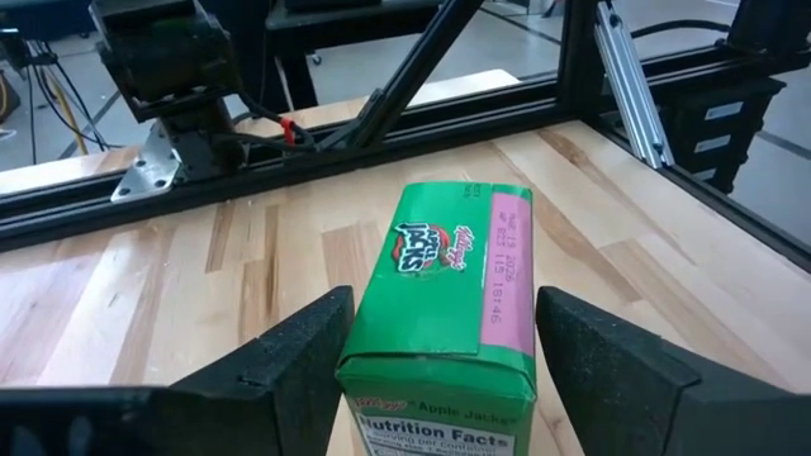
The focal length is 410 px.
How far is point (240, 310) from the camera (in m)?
0.264
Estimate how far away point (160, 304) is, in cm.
27.7
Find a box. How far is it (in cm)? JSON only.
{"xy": [446, 285], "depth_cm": 9.4}
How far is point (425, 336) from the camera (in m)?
0.085
